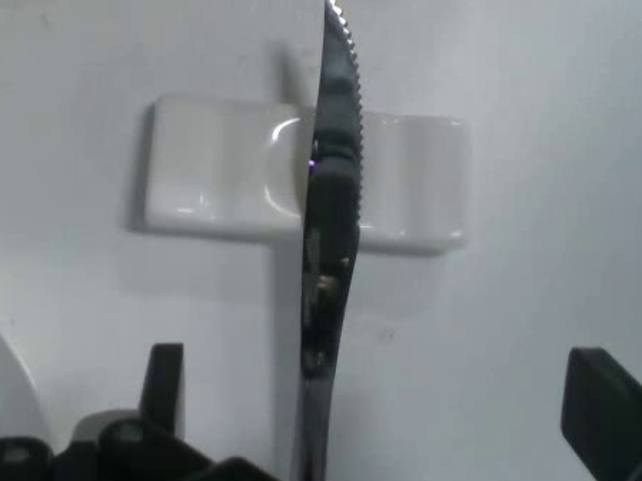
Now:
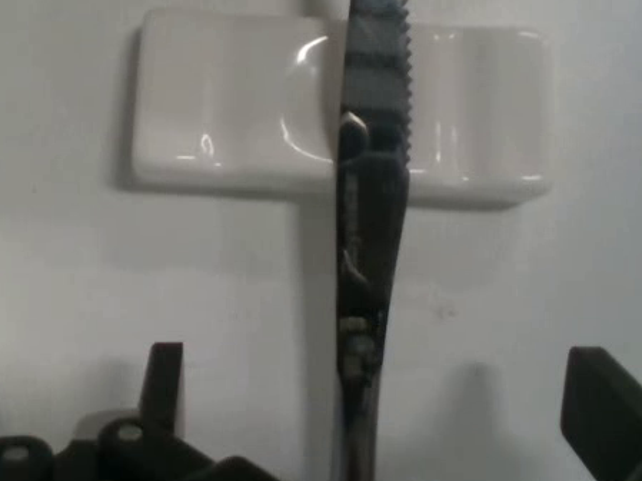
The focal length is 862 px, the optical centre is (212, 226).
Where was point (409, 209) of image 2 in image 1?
[359, 255]
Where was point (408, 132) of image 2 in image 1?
[359, 196]
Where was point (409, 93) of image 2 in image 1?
[361, 167]
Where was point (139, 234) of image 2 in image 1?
[146, 267]
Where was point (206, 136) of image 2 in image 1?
[204, 194]
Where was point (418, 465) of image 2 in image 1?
[361, 458]
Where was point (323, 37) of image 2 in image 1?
[297, 119]
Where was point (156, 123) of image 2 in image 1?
[165, 182]
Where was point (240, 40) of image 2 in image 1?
[232, 120]
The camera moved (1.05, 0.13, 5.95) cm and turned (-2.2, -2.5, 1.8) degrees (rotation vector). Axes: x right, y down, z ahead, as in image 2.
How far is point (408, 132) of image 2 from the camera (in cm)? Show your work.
Match in image 1: (359, 196)
Lens distortion: small
Without the rotation = (359, 196) rotated by (2.2, 2.5, -1.8) degrees = (397, 157)
Disparity in y = 157 - 132 = 25 px
Pixels from centre = 157 - 226 = -69 px
Depth = (focal length * move down - pixels from centre * move ahead) / disparity = (862 * 0.13 - (-69) * 5.95) / 25 = (112.06 - (-410.55)) / 25 = 522.61 / 25 = 20.9 cm
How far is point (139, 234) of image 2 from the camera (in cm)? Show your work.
Match in image 1: (146, 267)
Lens distortion: small
Without the rotation = (146, 267) rotated by (2.2, 2.5, -1.8) degrees = (185, 235)
Disparity in x = 185 - 139 = 46 px
Pixels from centre = 185 - 212 = -27 px
Depth = (focal length * move right - pixels from centre * move ahead) / disparity = (862 * 1.05 - (-27) * 5.95) / 46 = (905.1 - (-160.65)) / 46 = 1065.75 / 46 = 23.2 cm
